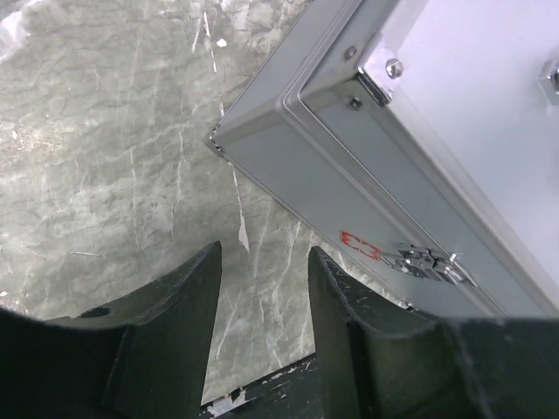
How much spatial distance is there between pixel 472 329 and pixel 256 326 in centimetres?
24.8

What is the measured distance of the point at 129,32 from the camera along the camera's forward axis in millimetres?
214

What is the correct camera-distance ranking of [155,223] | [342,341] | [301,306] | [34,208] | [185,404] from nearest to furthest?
[342,341], [185,404], [34,208], [155,223], [301,306]

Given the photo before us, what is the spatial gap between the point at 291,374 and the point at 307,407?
36 millimetres

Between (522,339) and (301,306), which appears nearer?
(522,339)

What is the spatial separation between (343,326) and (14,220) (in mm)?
204

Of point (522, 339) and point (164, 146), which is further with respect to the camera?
point (164, 146)

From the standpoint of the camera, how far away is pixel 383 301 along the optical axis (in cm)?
8.7

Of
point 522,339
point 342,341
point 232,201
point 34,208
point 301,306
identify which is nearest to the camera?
point 522,339

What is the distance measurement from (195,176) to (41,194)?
91 mm

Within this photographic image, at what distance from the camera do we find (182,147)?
0.233 m

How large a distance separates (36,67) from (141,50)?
0.060 m

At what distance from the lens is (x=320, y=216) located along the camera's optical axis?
0.809ft

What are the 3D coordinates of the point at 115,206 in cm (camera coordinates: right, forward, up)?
(-10.3, 21.5, 0.3)

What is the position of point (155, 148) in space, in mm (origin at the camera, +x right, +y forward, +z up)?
(-81, 225, 42)

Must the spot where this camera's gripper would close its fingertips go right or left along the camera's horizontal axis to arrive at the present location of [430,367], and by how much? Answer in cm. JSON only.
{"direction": "right", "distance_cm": 2.3}

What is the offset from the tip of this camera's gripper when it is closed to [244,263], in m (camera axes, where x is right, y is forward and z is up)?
(-0.019, 0.109, -0.021)

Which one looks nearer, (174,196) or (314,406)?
(174,196)

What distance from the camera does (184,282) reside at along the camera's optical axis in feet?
0.324

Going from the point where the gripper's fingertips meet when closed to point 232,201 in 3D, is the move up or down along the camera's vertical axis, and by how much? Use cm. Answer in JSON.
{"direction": "up", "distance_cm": 2.5}

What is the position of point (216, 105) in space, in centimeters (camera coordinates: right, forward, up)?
(-4.4, 24.3, 7.6)

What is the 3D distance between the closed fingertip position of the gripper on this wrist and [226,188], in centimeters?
11.0

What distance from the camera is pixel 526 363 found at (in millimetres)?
31

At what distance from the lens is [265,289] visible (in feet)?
0.878

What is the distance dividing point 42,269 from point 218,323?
0.119 metres

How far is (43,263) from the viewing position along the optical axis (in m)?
0.198

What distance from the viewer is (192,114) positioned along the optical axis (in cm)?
23.5
